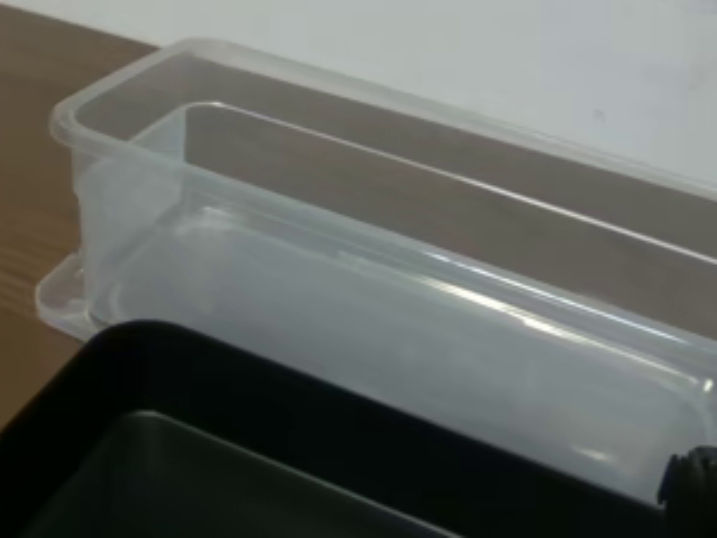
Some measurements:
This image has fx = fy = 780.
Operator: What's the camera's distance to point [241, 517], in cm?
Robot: I'd say 28.1 cm.
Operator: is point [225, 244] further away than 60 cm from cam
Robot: no
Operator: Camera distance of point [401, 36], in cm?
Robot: That's 58.9 cm.
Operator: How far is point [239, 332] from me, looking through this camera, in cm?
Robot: 31.2 cm.
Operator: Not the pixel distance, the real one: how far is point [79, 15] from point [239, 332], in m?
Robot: Straight line: 0.457 m.
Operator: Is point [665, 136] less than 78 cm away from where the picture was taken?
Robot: yes
